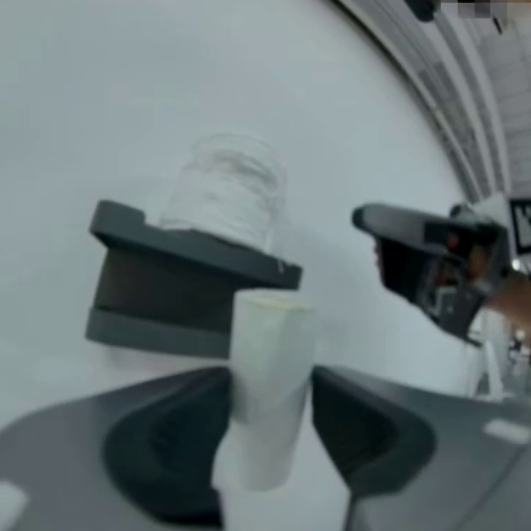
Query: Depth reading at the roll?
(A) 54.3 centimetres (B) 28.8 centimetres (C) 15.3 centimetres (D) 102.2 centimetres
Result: C
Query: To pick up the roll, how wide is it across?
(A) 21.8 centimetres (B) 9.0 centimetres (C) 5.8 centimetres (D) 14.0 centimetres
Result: B
